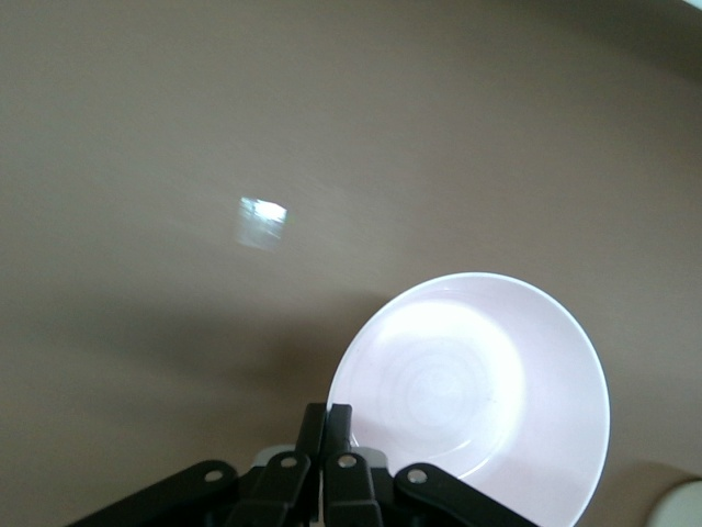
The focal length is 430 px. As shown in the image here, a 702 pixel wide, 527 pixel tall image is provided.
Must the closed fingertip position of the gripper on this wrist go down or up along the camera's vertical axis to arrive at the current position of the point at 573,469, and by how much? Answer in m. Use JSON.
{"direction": "down", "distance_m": 0.019}

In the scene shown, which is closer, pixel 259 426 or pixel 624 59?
pixel 259 426

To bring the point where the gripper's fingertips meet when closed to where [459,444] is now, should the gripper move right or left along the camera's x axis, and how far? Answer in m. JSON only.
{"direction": "right", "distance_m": 0.059}

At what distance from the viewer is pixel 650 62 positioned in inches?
12.81

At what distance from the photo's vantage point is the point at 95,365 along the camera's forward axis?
0.257m

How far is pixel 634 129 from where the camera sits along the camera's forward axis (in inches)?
12.70

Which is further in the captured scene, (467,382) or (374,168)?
(374,168)

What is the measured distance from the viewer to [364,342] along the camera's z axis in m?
0.194

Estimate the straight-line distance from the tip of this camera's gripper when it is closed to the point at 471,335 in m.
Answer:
0.076

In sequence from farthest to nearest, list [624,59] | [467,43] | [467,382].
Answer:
[624,59] > [467,43] > [467,382]

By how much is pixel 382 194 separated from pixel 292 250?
0.071m

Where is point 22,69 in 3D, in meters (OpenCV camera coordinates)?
(-0.197, -0.118, 0.250)

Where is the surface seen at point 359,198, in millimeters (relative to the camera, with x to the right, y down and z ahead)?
(3, -47, 285)

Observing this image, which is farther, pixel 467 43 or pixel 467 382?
pixel 467 43

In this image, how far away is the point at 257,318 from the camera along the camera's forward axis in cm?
27.4

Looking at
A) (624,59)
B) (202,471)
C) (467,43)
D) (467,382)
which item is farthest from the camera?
(624,59)

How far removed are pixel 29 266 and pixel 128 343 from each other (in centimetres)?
7.3

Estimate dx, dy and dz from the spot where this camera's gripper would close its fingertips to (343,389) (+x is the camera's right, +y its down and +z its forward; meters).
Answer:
(0.006, -0.008, 0.026)

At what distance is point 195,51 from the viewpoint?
0.267 m

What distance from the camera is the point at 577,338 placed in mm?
161

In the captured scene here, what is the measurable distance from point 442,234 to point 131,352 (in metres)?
0.216

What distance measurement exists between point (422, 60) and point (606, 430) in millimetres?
249

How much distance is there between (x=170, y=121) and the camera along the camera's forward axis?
265mm

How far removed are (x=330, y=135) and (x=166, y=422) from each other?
211 mm

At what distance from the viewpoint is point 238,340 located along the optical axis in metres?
0.272

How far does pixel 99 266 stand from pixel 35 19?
15.0cm

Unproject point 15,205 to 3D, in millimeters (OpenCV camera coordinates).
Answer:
(-201, -37, 250)
